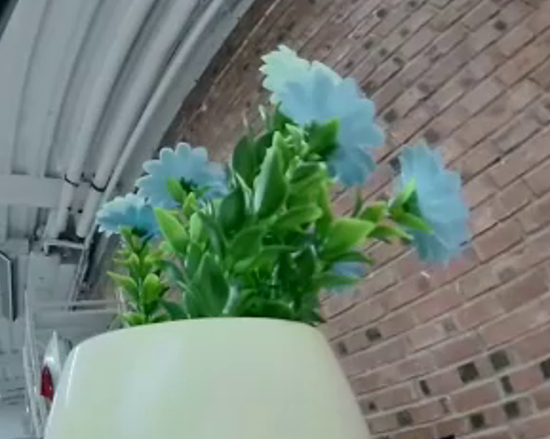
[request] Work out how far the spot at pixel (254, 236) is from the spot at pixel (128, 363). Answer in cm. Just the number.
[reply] 4.8
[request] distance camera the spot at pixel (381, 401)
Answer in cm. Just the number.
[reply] 63.0
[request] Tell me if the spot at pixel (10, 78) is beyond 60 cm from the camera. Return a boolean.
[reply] True
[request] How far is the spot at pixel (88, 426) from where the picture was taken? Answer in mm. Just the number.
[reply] 42
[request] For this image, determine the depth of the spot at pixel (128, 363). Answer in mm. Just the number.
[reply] 53
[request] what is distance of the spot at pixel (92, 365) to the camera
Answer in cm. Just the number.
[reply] 5.5
